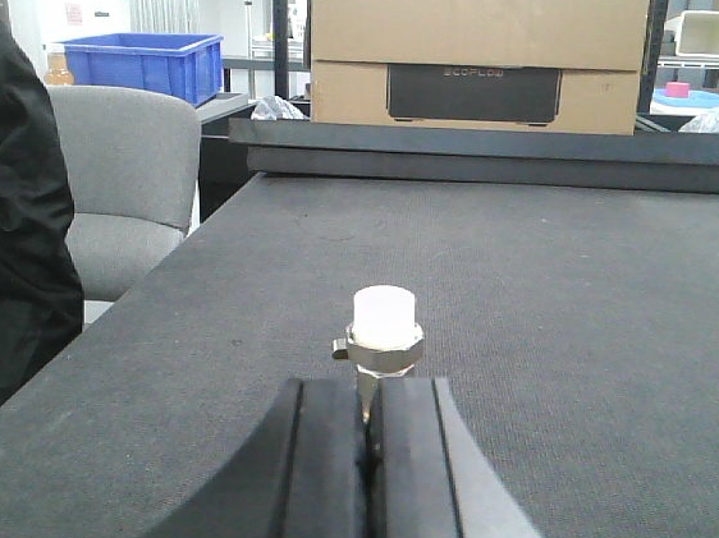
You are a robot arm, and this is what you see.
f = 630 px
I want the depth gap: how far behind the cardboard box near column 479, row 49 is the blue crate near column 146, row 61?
80.8 cm.
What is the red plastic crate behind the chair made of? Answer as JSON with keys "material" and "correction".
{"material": "plastic", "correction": "The crate is blue, not red."}
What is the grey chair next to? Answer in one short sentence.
The grey chair is next to the dark table.
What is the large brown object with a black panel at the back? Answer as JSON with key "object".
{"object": "cardboard box"}
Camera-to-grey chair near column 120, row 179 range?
The depth is 139.4 cm.
